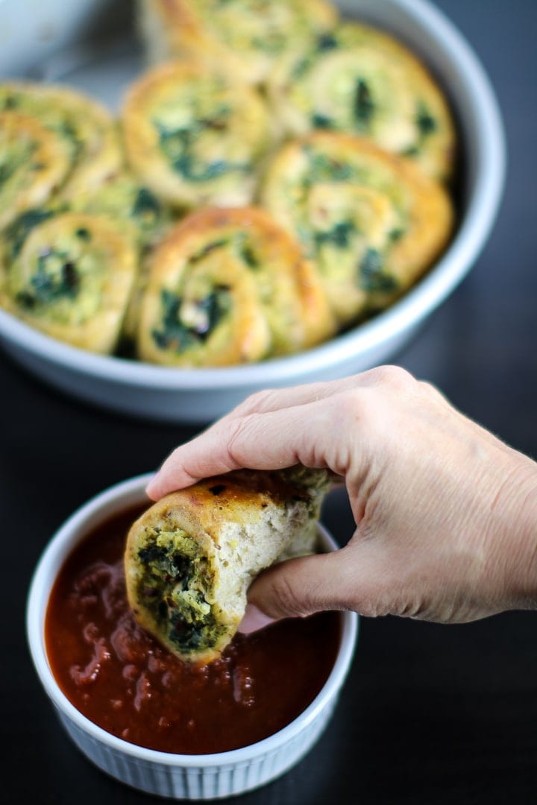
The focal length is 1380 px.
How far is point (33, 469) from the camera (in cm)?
50.7
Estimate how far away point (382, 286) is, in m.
0.53
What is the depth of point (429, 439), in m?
0.36
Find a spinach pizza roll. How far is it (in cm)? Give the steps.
Location: (215, 552)
Edges: (140, 623), (324, 470)
Size in the image = √((324 - 140)² + (623 - 470)²) = 239 px
Physical size ≈ 6.6 cm
Distance from the camera = focal length · physical size / size in the image = 1380 · 6.6 / 239 = 38.1 cm
